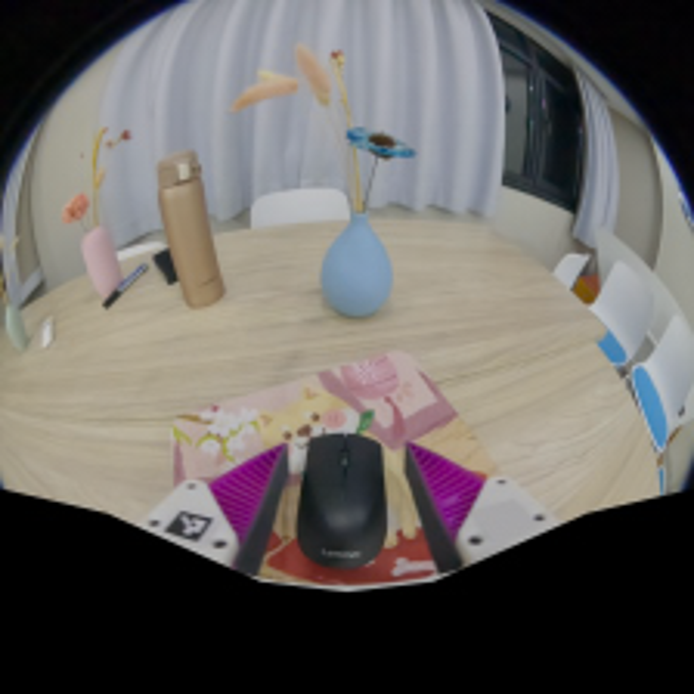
Q1. If you slide a card upward over the picture from the bottom, which of the mouse or the vase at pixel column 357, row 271 disappears sooner? Return JSON.
A1. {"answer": "the mouse"}

Q2. Suppose the vase and the mouse were shifted, keeping their distances from the camera, so it looked straight through both. Which would be at the back, the vase or the mouse? Return JSON.
A2. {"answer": "the vase"}

Q3. Towing the mouse and the vase away from the lens together, is the mouse the trailing one? Return JSON.
A3. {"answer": "yes"}

